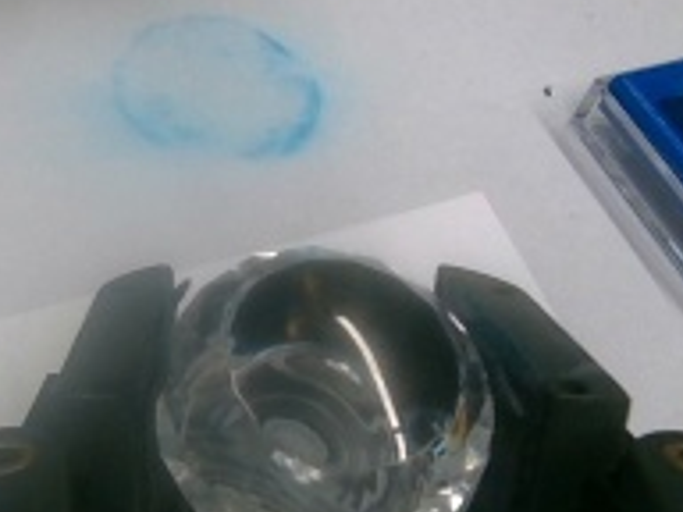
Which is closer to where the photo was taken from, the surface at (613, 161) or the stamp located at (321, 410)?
the stamp located at (321, 410)
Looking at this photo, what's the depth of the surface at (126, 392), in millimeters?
roughly 73 mm
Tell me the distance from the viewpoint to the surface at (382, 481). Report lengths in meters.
roughly 0.077 m
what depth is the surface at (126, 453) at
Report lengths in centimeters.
roughly 7.2 cm
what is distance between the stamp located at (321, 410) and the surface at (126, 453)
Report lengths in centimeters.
roughly 2.0 cm
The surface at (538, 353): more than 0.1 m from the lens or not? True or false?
false
